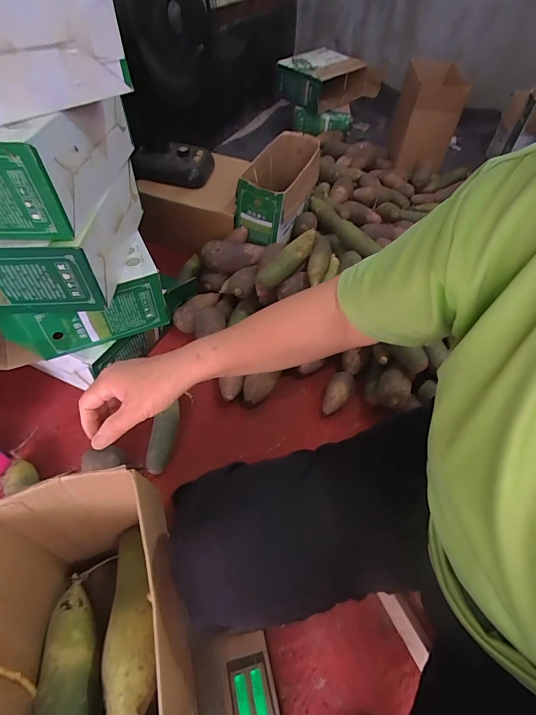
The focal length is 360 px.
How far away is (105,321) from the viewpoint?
749 millimetres

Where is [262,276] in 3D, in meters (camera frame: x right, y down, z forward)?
(-0.014, -0.201, 0.899)

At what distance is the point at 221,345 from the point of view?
37.1 centimetres

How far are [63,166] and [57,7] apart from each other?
0.191m

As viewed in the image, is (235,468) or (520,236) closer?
(520,236)

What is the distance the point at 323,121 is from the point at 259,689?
203.3cm

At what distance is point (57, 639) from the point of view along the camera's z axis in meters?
0.389

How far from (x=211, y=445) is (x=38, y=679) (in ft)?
1.455

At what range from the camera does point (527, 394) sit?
0.703 feet

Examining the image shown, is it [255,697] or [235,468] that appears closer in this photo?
[235,468]

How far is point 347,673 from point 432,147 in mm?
1749

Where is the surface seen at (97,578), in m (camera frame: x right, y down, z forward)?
(-0.220, 0.285, 0.470)

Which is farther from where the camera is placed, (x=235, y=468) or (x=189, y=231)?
(x=189, y=231)

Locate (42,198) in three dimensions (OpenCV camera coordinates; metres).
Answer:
(-0.318, -0.223, 0.511)

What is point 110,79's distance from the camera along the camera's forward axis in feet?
1.793

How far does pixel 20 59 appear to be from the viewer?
1.521ft

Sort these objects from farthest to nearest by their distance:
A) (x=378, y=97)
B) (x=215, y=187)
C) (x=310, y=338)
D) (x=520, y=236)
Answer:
(x=378, y=97)
(x=215, y=187)
(x=310, y=338)
(x=520, y=236)

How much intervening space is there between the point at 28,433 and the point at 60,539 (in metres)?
0.470

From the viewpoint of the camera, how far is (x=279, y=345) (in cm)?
38.1

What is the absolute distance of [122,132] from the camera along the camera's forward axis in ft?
2.389

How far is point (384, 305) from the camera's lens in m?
0.333

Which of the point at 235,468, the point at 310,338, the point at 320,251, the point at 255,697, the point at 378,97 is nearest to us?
the point at 235,468

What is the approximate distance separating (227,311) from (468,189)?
806 millimetres
